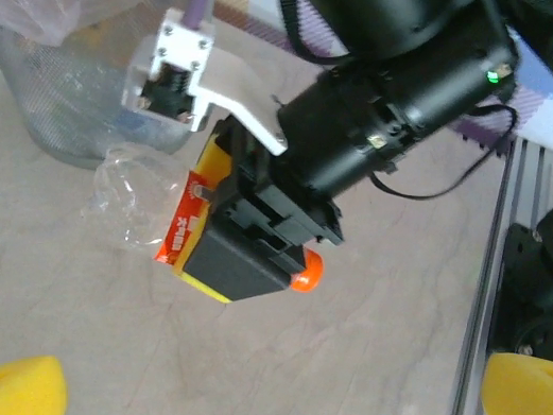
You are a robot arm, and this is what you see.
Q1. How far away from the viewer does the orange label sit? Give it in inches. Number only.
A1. 9

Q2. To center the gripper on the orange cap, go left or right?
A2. right

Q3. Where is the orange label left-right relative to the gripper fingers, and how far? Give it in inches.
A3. left by 2

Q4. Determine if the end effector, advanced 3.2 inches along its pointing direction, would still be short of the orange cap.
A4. yes

